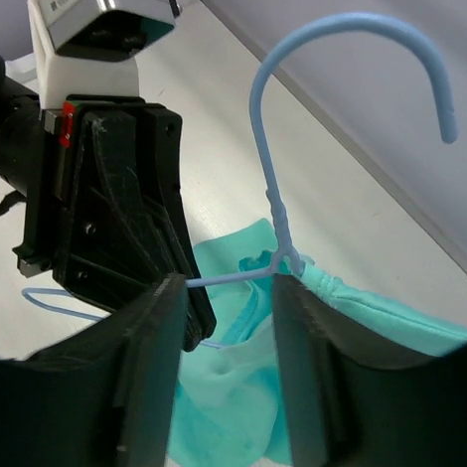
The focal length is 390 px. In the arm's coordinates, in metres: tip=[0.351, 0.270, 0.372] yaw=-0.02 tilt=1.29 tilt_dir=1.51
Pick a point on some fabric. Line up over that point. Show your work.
Fabric: pixel (228, 419)
Spot straight below the gripper: (215, 317)
Gap right in the image ≈ 0.035 m
Gap up in the image ≈ -0.055 m
Image right, in the arm's axes = (cos(yaw), sin(yaw)) = (cos(-0.02), sin(-0.02)) = (1.000, -0.020)
Image up, in the arm's axes = (-sin(yaw), cos(yaw)) = (0.020, 1.000)
Move = gap right × image right + gap up × image up = 0.035 × (1.000, -0.020) + (-0.055) × (0.020, 1.000) = (0.034, -0.056) m
Target = tip + move = (0.351, 0.270) + (0.034, -0.056) = (0.385, 0.214) m
Length of the move = √(0.034² + (-0.056)²) = 0.066 m
Already lined up (within 0.02 m)? 0.066 ≥ 0.02, so no
